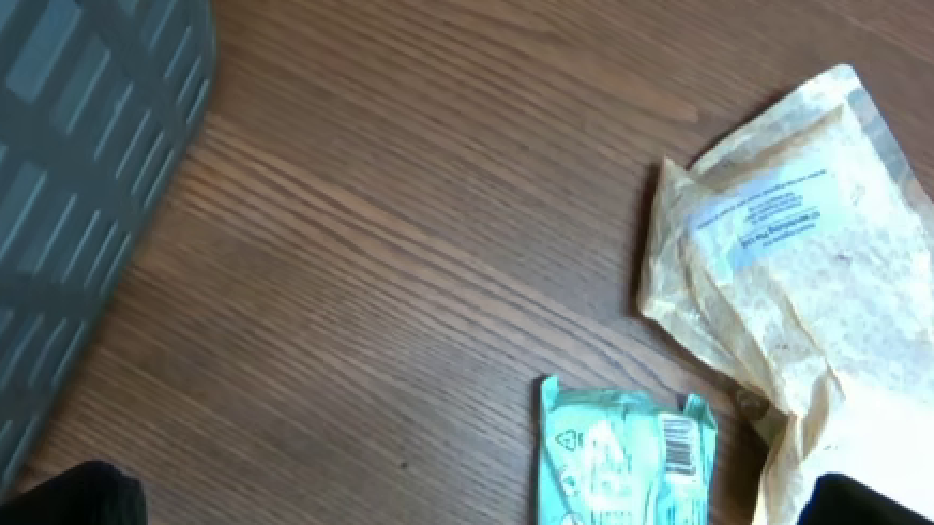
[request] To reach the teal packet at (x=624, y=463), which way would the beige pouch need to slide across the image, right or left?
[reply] left
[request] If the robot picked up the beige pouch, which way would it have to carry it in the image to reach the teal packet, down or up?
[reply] down
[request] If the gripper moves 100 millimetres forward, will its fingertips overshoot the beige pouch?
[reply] no
